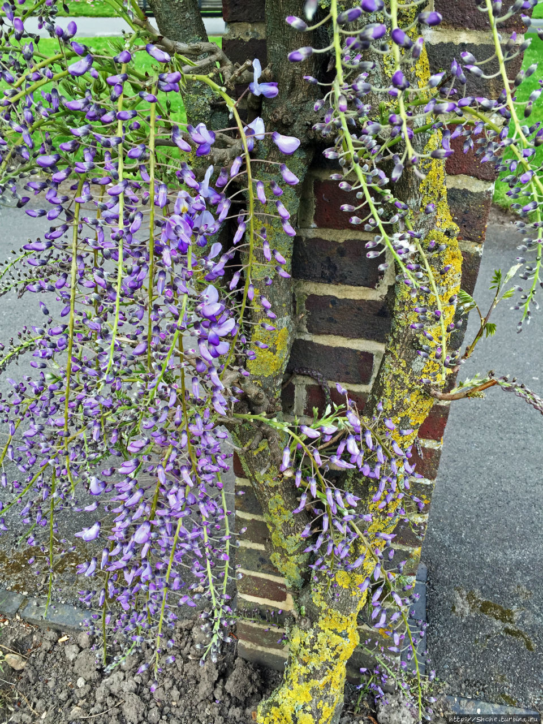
### How big is the red brick at [335, 262] along its longest side?
Approximately 0.7 ft.

### Which is nearer to us in this shot, the red brick at [335, 262] or the green flower stem at [72, 323]?
I'd say the green flower stem.

